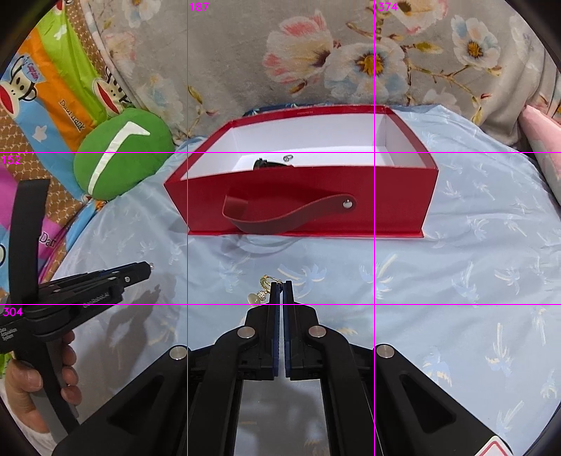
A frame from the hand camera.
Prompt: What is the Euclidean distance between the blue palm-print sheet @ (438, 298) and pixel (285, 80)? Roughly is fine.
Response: 22 inches

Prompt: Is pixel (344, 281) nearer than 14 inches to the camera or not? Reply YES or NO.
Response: YES

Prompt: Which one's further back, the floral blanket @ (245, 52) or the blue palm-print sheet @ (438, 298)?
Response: the floral blanket

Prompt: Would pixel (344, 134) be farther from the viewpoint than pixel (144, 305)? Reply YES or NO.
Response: YES

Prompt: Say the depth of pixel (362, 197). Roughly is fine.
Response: 8 inches

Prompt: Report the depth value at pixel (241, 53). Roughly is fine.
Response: 15 inches

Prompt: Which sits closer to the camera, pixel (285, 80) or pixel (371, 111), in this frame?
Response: pixel (371, 111)

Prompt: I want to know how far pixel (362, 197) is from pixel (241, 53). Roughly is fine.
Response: 19 inches

